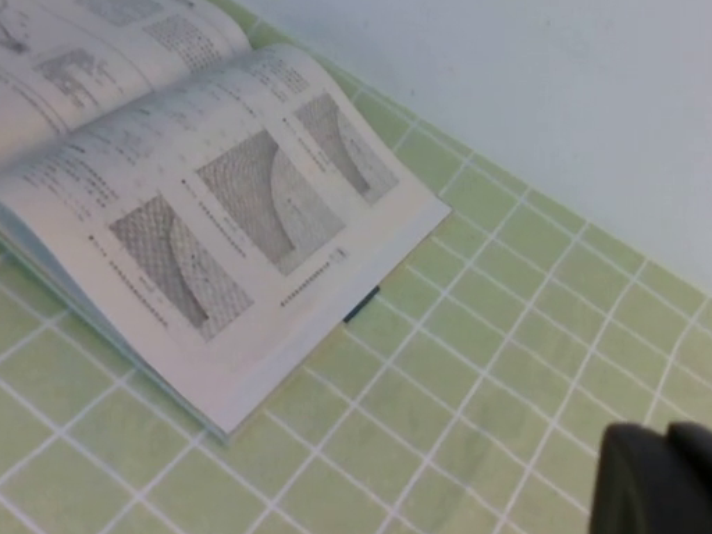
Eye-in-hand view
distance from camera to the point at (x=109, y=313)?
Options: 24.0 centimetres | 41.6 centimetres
41.6 centimetres
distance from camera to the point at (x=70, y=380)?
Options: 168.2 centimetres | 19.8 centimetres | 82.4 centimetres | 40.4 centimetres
40.4 centimetres
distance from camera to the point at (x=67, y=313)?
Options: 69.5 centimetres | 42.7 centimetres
42.7 centimetres
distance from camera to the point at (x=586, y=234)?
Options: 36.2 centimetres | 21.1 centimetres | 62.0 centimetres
62.0 centimetres
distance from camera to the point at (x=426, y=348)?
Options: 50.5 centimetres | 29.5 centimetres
50.5 centimetres
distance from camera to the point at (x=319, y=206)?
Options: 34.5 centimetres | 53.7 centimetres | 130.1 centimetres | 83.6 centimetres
53.7 centimetres
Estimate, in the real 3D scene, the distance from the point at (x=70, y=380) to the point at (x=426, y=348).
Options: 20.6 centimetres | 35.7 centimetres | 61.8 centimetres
20.6 centimetres
